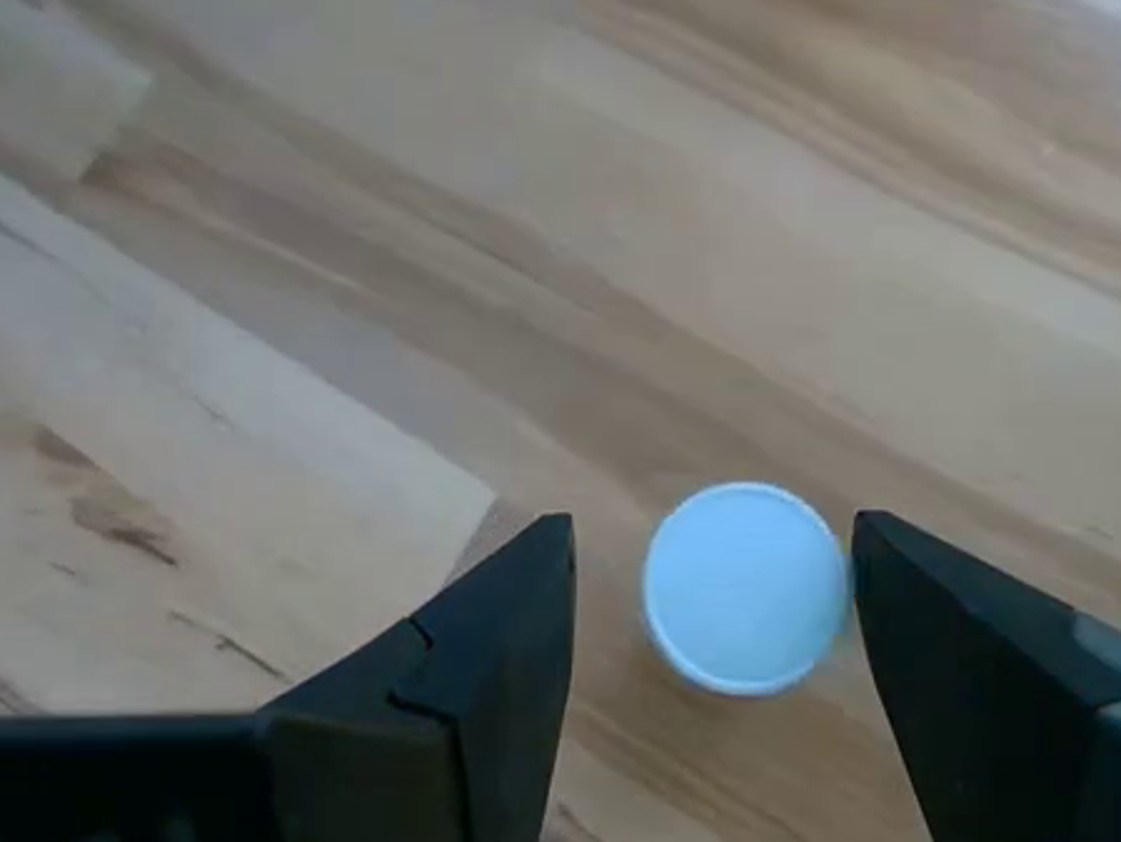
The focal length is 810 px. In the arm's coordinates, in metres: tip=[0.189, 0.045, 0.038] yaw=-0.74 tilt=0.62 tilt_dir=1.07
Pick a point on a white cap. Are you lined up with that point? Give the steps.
White cap: at (747, 568)
Going straight down, the gripper lands at: (724, 545)
Offset right in the picture ~ 0.003 m
Offset up in the picture ~ -0.003 m
Picture right, in the arm's axes = (cos(yaw), sin(yaw)) = (cos(-0.74), sin(-0.74)) = (0.738, -0.674)
Picture up, in the arm's axes = (-sin(yaw), cos(yaw)) = (0.674, 0.738)
Move = offset right * picture right + offset up * picture up = 0.003 * (0.738, -0.674) + (-0.003) * (0.674, 0.738) = (0.000, -0.004) m
Goal = tip + move = (0.189, 0.045) + (0.000, -0.004) = (0.189, 0.041) m
Distance to move = sqrt(0.000**2 + (-0.004)**2) = 0.004 m
Lined up (within 0.02 m)? 0.004 < 0.02, so yes
